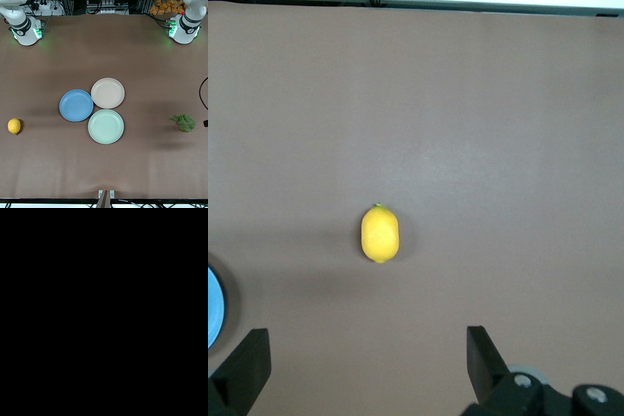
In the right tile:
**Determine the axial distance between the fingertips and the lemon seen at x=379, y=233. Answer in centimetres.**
33.9 cm

